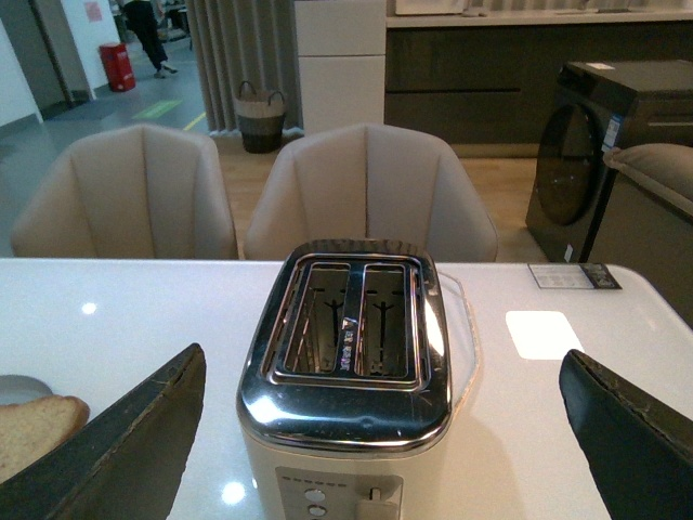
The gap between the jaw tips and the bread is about 45 cm.
